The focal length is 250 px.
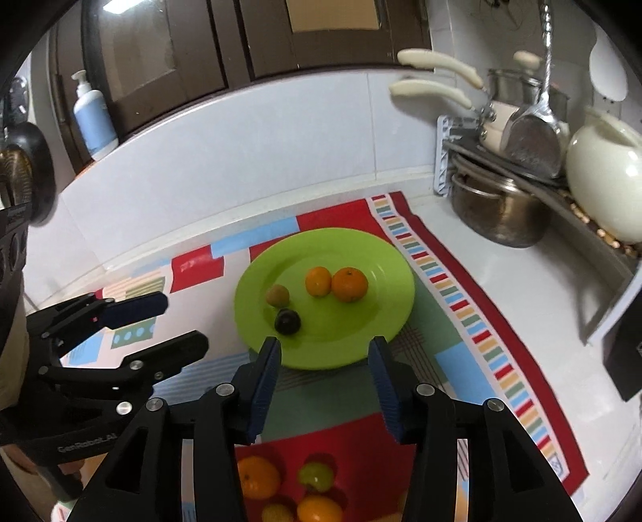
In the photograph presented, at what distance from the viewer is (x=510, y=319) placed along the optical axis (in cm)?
23.6

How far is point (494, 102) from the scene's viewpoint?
230 millimetres

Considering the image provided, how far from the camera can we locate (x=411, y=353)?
234 millimetres

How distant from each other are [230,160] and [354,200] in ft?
0.731

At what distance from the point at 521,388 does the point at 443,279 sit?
17.2 centimetres

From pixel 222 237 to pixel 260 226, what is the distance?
70 mm

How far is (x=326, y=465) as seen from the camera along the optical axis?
0.511ft

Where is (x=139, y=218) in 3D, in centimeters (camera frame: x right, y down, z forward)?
(-33.0, -10.3, 34.2)

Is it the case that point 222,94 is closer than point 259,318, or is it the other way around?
point 259,318

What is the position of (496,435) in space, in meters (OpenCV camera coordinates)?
(0.052, 0.048, 0.049)

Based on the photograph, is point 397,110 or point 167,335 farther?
point 397,110

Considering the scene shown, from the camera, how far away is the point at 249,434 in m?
0.064

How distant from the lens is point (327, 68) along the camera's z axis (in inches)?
12.49

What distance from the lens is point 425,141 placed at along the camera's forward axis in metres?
0.388

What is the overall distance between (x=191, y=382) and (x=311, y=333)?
0.157 metres

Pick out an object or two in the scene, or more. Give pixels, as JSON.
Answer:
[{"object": "pot rack", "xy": [564, 204]}]

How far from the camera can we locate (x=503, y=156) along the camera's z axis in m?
0.255

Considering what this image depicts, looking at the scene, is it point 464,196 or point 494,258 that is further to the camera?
point 464,196
